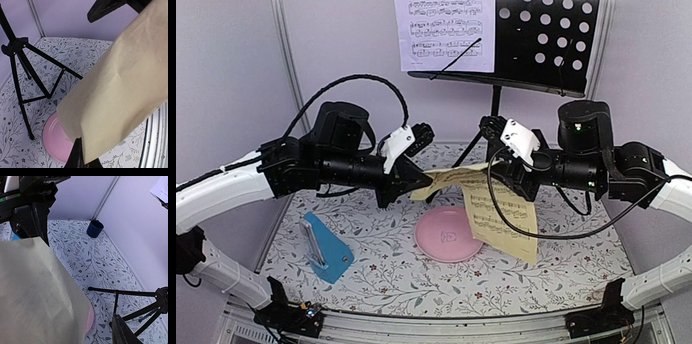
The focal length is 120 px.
**Question:** Report the point-to-point distance between the dark blue cup seen at 95,228 and the point at 76,204.
(a) 25.2 cm
(b) 105.1 cm
(c) 214.4 cm
(d) 51.5 cm
**Answer:** a

**Question:** Now determine: the point at 9,206 or the dark blue cup seen at 95,228, which is farther from the camera?
(a) the dark blue cup seen at 95,228
(b) the point at 9,206
**Answer:** a

**Question:** How far into the scene is the tripod legs seen at 143,310, counting from the camera?
(a) 29.4 cm
(b) 46.9 cm
**Answer:** a

**Question:** Tell me how far it is between the point at 108,307 and the tripod legs seen at 143,310.
(a) 21.4 cm
(b) 12.4 cm
**Answer:** a

